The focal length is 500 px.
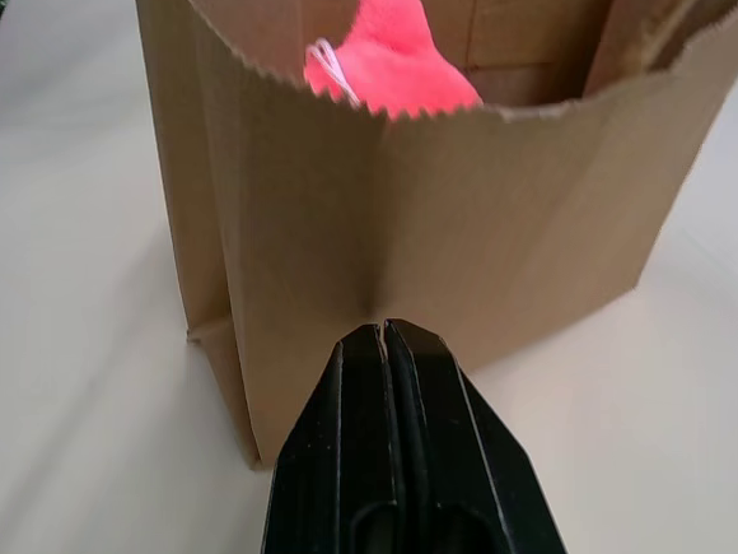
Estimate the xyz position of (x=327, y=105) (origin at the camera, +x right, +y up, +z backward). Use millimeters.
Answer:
(-5, 22, -64)

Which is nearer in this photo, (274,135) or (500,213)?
(274,135)

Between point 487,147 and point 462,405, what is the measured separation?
0.131 feet

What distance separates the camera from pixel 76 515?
0.498 ft

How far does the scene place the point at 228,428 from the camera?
17.3 cm

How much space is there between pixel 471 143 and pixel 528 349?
0.14m

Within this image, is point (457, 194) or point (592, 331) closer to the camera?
point (457, 194)

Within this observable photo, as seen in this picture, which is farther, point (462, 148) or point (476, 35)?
point (476, 35)

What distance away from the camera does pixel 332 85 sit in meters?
0.15

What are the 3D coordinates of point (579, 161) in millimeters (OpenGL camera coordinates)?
(42, 23, -103)

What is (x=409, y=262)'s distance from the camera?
0.307 ft

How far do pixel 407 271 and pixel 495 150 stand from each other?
2.7 cm

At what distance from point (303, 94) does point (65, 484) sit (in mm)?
159

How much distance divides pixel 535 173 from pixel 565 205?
23mm

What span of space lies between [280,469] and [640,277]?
0.757ft

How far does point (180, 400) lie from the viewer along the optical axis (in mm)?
180

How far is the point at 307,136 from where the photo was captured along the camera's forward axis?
6.8cm

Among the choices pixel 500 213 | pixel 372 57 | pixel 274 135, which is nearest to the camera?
pixel 274 135

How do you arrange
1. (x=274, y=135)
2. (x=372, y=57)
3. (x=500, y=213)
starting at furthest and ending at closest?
(x=372, y=57), (x=500, y=213), (x=274, y=135)

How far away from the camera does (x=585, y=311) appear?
0.671 feet

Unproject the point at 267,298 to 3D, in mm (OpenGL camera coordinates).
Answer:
(-19, -4, -96)

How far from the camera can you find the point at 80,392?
18.1cm

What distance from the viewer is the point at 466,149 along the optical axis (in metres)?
0.08
